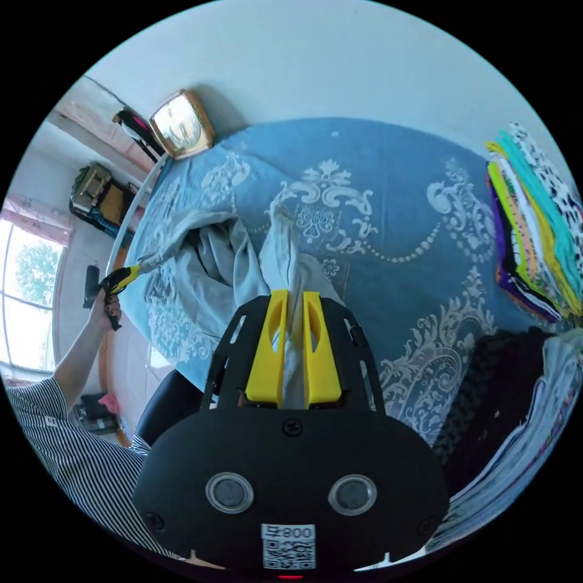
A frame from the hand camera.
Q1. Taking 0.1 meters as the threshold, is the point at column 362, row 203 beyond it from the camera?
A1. Yes

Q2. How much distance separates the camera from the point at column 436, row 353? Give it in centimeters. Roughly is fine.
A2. About 23 centimeters from the camera.

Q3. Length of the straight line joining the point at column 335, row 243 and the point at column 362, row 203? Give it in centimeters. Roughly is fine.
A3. About 11 centimeters apart.

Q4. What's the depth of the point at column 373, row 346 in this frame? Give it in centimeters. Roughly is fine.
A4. It's 27 centimeters away.

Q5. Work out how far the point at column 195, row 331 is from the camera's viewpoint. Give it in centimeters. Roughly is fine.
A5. About 39 centimeters.

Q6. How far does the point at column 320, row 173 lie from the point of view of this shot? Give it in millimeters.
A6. I'd say 354 millimeters.

